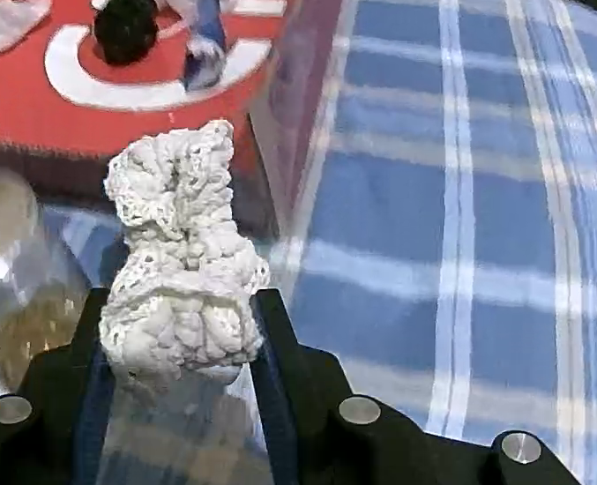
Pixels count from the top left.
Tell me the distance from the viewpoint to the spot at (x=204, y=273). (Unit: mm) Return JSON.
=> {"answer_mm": 119}
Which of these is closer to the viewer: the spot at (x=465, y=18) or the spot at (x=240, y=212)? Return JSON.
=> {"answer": "spot at (x=240, y=212)"}
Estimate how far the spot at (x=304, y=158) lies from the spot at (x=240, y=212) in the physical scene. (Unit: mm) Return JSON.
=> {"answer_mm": 47}
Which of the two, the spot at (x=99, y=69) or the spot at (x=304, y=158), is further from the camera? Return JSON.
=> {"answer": "spot at (x=99, y=69)"}
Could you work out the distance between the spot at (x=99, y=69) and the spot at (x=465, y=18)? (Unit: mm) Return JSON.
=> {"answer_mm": 231}
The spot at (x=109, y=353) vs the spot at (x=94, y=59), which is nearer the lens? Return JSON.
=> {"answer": "spot at (x=109, y=353)"}
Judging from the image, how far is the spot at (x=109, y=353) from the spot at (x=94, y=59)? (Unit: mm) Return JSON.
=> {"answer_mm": 238}
